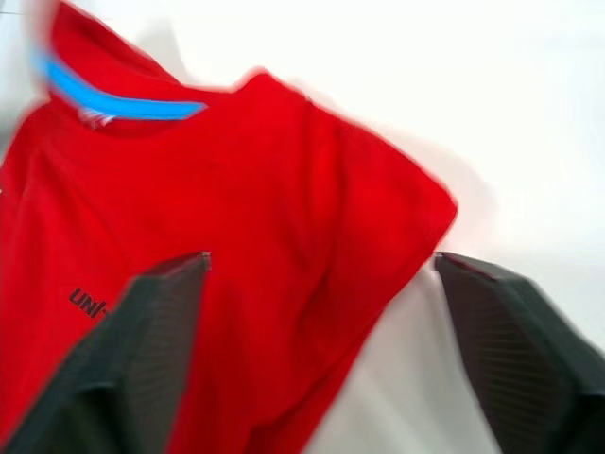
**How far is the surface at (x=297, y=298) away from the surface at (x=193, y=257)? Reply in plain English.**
34 mm

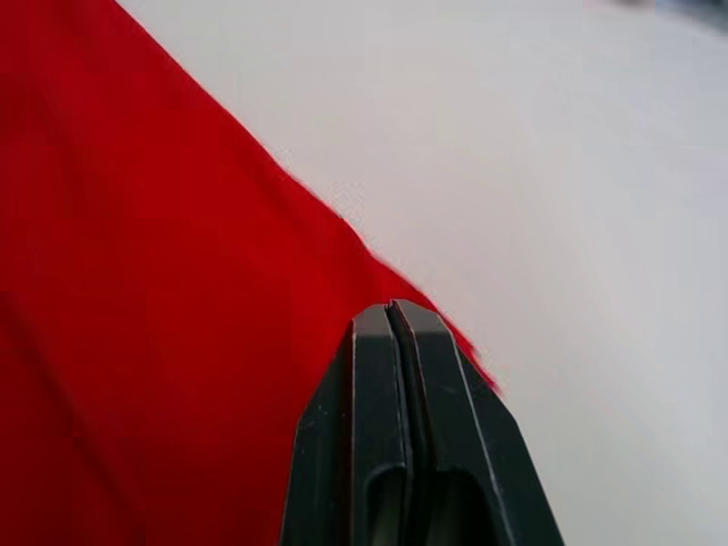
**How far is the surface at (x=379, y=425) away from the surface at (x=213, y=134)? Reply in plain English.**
160 mm

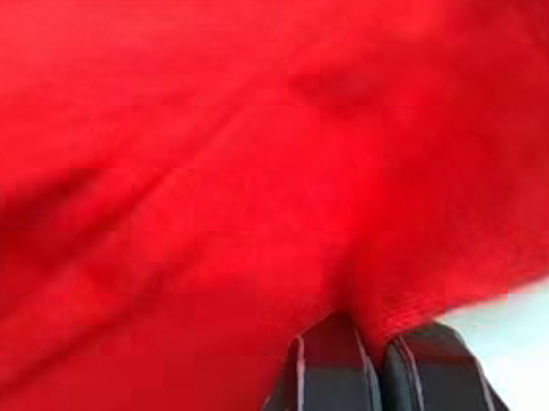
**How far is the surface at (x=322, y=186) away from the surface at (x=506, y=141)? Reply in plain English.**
24 mm

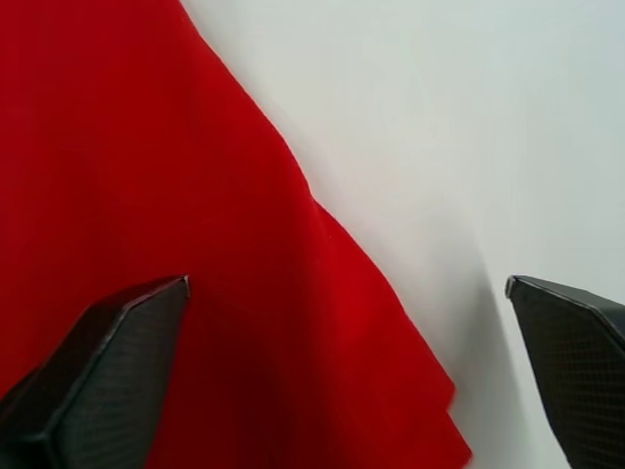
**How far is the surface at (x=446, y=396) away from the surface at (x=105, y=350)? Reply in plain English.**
66 mm

